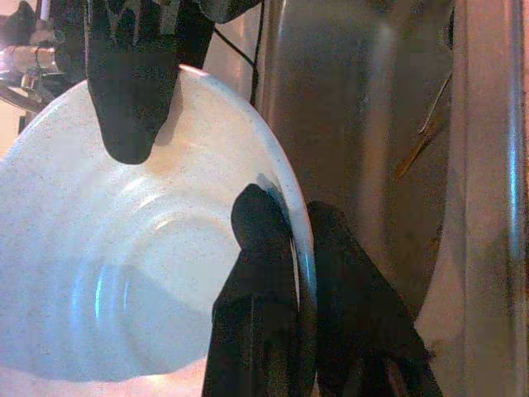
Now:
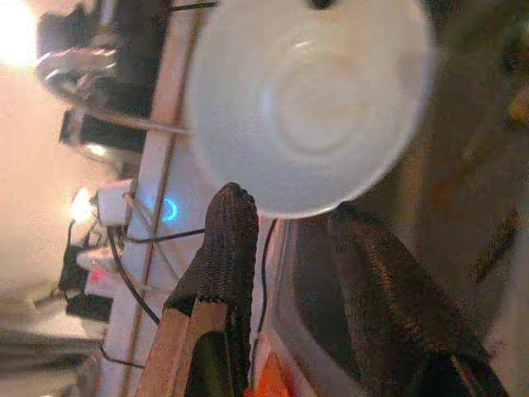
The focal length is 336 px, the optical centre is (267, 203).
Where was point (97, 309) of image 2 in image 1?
hidden
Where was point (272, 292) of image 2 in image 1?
hidden
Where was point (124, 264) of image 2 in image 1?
hidden
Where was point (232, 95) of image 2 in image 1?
hidden
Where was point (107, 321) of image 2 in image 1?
hidden
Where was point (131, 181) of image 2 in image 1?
hidden
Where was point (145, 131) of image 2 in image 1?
hidden
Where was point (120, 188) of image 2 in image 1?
hidden
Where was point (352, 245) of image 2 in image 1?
on the gripper
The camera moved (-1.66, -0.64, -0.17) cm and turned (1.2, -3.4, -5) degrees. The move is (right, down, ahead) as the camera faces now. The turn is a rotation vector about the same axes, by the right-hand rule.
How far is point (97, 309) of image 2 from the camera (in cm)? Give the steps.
In image 1: hidden, so can't triangulate
Depth by eye ≈ 56.4 cm
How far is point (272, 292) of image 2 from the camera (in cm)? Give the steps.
In image 1: hidden, so can't triangulate
Depth by eye ≈ 52.4 cm
